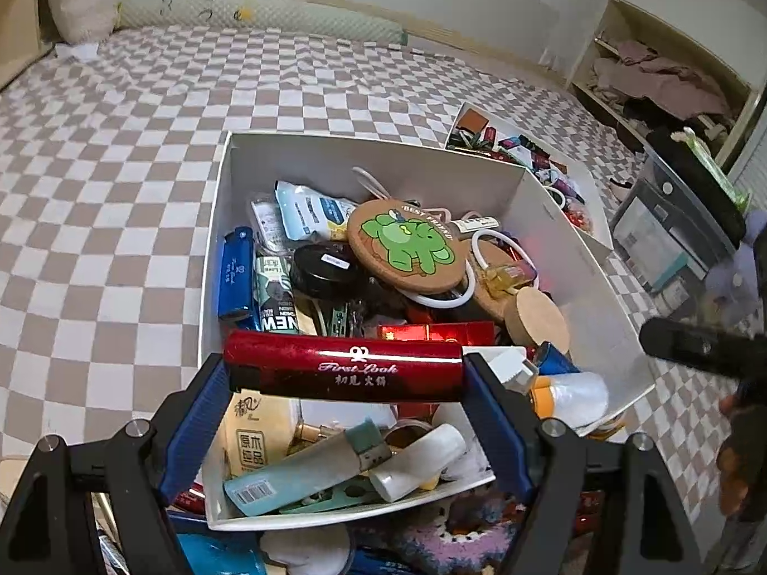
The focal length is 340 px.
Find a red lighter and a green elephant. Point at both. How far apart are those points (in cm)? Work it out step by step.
Red lighter: at (323, 359), depth ~ 11.1 cm
Green elephant: at (407, 242), depth ~ 25.2 cm
Difference in the image plane ~ 7.4 cm
Depth difference = 25.2 - 11.1 = 14.1 cm
Total distance = sqrt(difference in the image plane**2 + depth difference**2) = sqrt(7.4**2 + 14.1**2) = 15.9 cm
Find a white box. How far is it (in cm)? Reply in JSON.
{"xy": [378, 160], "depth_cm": 29.1}
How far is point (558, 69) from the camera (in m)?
1.133
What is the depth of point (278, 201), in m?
0.270
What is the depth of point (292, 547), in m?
0.136
